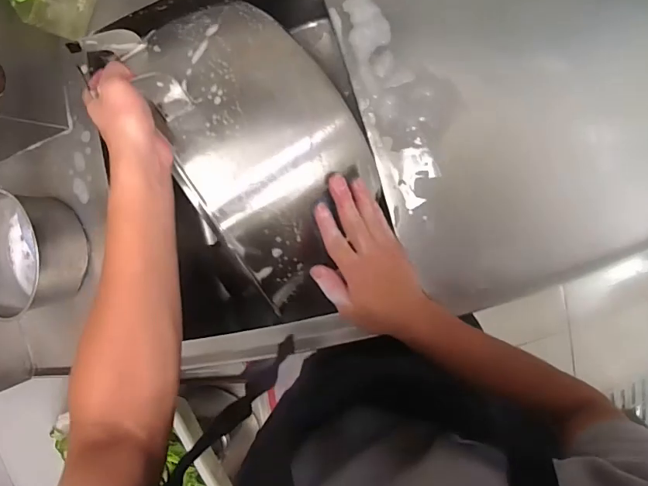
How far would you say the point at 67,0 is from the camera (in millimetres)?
542

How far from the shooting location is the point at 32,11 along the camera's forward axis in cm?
48.8

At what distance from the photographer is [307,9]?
76.5cm

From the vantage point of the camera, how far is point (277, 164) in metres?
0.45

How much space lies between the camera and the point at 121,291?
34.2cm

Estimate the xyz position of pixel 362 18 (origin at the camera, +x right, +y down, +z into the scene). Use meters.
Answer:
(0.050, -0.264, 0.523)

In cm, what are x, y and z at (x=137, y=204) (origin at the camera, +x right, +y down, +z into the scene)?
(-14.6, -2.7, 35.6)

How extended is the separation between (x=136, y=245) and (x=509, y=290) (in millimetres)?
417

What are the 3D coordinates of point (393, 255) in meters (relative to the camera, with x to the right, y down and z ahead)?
(0.072, 0.014, 0.490)

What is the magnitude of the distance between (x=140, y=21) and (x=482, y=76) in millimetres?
467

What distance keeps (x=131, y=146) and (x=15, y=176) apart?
45.6 cm

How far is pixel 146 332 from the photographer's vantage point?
1.115ft

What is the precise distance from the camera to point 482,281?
0.55 m

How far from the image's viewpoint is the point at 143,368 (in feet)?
1.09

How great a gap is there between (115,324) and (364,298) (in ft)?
0.79

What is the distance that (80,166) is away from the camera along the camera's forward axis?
0.62 m
